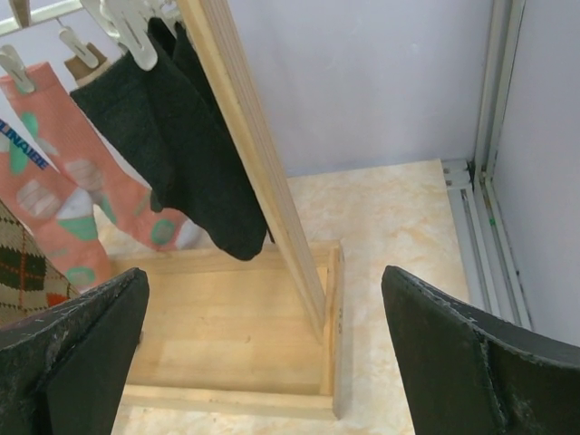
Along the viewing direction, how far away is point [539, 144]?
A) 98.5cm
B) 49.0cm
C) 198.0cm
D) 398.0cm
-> B
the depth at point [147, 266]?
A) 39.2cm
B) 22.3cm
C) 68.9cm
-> C
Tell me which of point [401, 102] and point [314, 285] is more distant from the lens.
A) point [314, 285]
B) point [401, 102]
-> B
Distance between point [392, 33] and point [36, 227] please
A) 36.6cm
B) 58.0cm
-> B
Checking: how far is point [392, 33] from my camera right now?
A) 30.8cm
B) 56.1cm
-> B
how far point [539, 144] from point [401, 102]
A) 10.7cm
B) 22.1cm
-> B
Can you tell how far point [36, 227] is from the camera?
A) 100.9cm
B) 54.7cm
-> B
